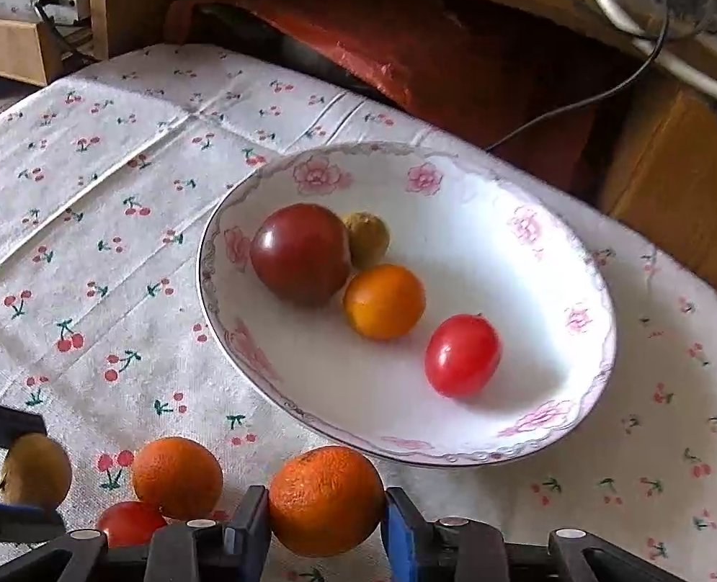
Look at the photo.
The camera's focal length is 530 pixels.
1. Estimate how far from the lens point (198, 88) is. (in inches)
About 14.1 inches
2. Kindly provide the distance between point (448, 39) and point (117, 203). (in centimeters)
About 26.1 centimeters
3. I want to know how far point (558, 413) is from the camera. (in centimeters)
About 19.1 centimeters
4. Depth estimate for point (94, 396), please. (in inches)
About 7.6 inches
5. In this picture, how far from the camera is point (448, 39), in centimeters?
About 36.6 centimeters
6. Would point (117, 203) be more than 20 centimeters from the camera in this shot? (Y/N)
Y
